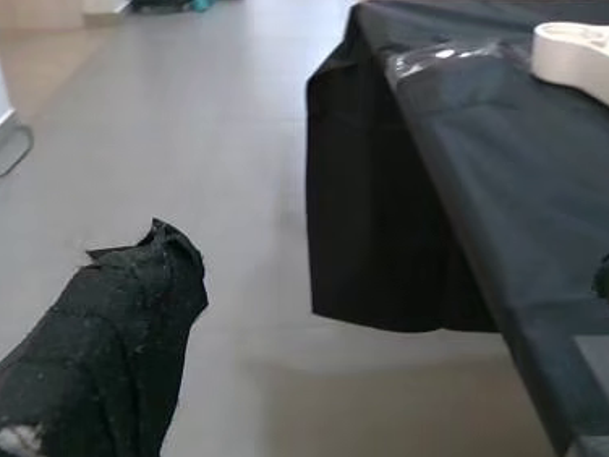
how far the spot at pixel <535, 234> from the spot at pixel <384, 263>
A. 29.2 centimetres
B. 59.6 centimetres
B
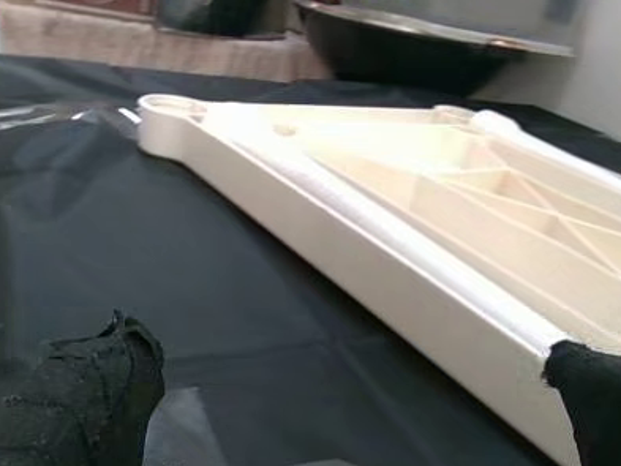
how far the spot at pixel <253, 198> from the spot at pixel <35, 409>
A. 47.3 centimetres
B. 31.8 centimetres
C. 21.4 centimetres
B
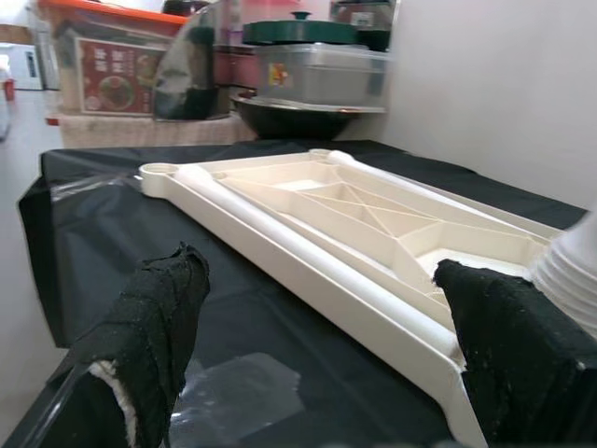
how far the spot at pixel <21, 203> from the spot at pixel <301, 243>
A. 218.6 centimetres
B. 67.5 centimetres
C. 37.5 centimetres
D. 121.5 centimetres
B
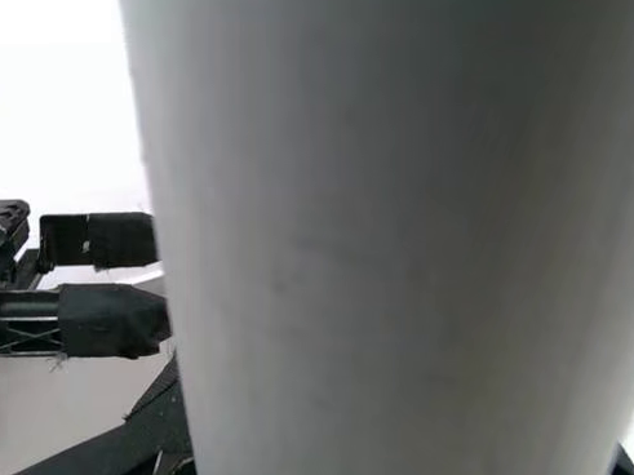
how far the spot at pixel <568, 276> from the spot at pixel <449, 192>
1.3 centimetres
